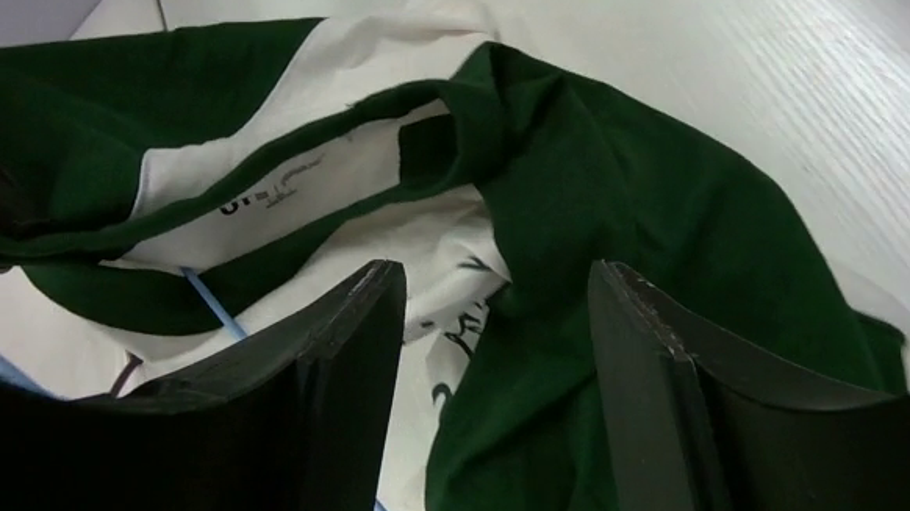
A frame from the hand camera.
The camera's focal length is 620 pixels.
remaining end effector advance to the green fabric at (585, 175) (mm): 73
